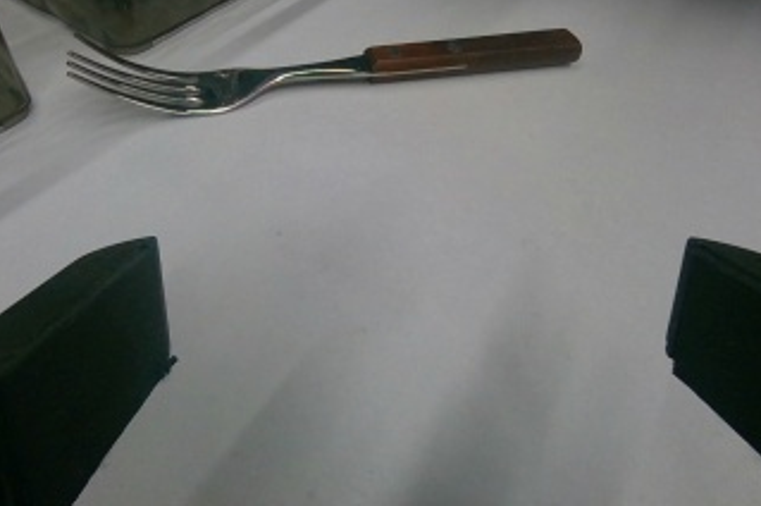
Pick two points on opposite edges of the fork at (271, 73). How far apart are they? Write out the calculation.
Real span ≈ 18.2 cm
Edges: (72, 77), (530, 68)
Span in the image = sqrt((530 - 72)^2 + (77 - 68)^2) = 458 px
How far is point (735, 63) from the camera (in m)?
0.25
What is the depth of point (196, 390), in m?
0.12
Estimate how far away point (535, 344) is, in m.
0.14
